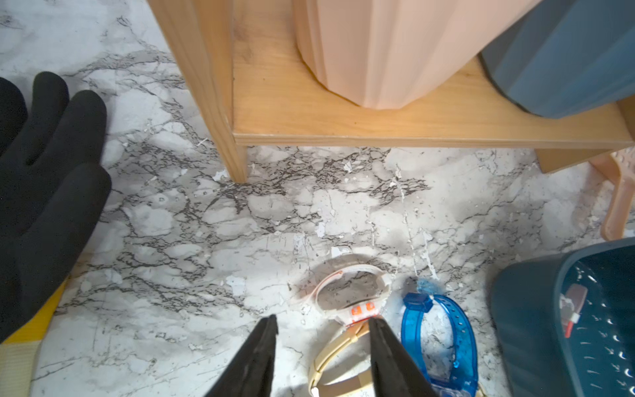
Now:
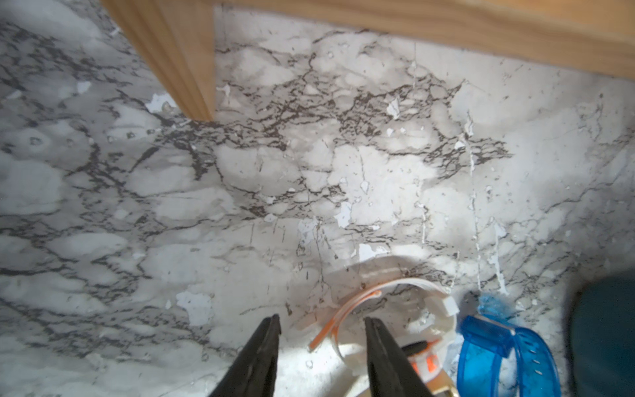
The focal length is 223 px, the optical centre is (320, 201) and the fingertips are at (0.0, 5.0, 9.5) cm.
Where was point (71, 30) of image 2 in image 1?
[180, 145]
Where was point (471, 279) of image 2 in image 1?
[410, 268]
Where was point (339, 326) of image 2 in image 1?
[321, 298]
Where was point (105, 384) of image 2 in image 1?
[188, 328]
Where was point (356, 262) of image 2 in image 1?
[330, 258]
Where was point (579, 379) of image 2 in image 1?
[501, 340]
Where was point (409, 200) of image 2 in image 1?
[362, 219]
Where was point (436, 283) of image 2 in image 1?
[384, 271]
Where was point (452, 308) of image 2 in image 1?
[388, 280]
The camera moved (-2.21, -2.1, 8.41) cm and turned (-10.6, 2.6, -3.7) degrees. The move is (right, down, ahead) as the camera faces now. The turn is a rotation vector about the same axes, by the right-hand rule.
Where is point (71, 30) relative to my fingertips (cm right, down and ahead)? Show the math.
In image 1: (180, 145)
Lens distortion: small
Without the rotation = (180, 145) rotated by (10.6, -2.6, 3.7) degrees = (160, 85)
Shift in x = 160 - 71 = 89 px
Pixels from centre = 160 - 320 = -160 px
Depth = (focal length * move right - pixels from centre * move ahead) / shift = (223 * (-2.21) - (-160) * 8.41) / 89 = (-492.83 - (-1345.6)) / 89 = 852.77 / 89 = 9.6 cm
Right of the camera ≈ -10.8 cm
Down from the camera ≈ -7.0 cm
Offset = (right, down, depth) - fingertips = (-10.8, -7.0, 9.6) - (0.0, 5.0, 9.5) = (-10.8, -12.0, 0.1) cm
Would the fingertips close on that exact spot? no
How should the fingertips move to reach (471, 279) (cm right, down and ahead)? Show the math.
In image 1: (410, 268)
Lens distortion: small
Without the rotation = (410, 268) rotated by (10.6, -2.6, 3.7) degrees = (392, 229)
Shift in x = 392 - 471 = -79 px
Pixels from centre = 392 - 320 = 72 px
Depth = (focal length * move right - pixels from centre * move ahead) / shift = (223 * (-2.21) - 72 * 8.41) / (-79) = (-492.83 - 605.52) / (-79) = -1098.35 / (-79) = 13.9 cm
Right of the camera ≈ 9.4 cm
Down from the camera ≈ 4.5 cm
Offset = (right, down, depth) - fingertips = (9.4, 4.5, 13.9) - (0.0, 5.0, 9.5) = (9.4, -0.5, 4.4) cm
Would the fingertips close on that exact spot? no
